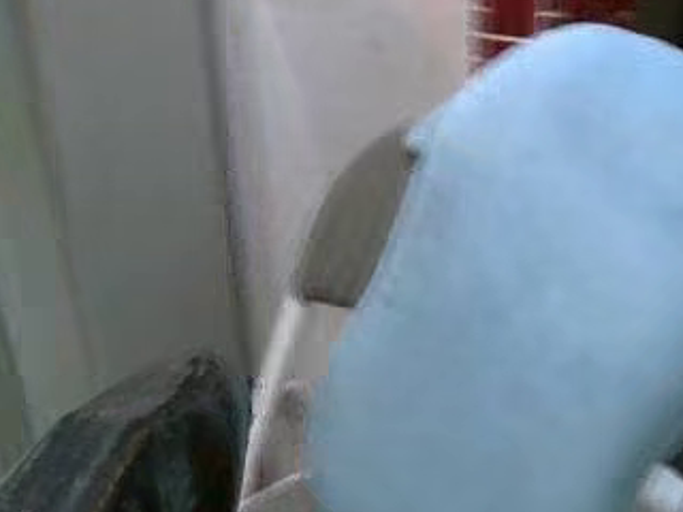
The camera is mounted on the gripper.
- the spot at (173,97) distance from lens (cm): 89
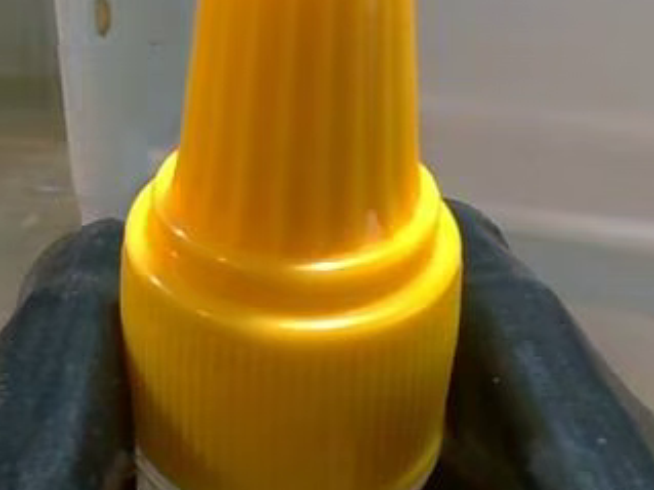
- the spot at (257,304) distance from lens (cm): 6
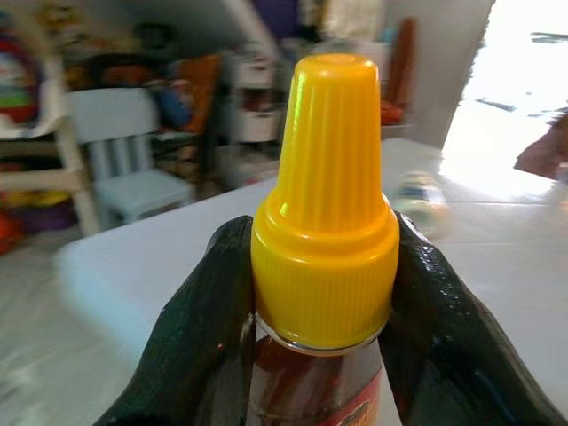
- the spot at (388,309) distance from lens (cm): 7
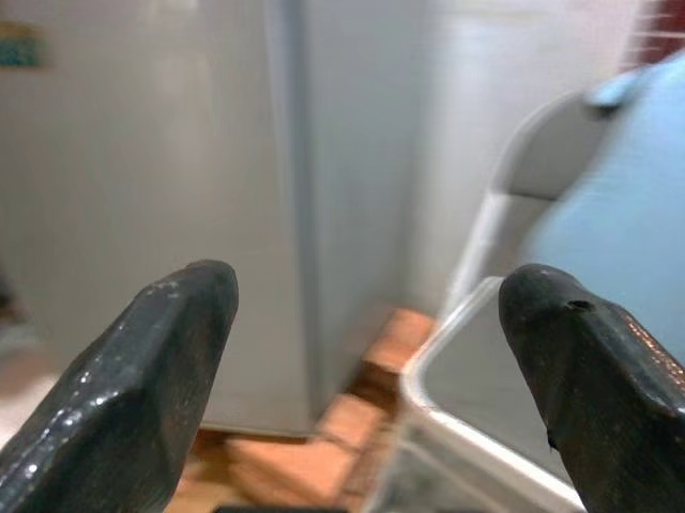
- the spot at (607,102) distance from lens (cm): 62
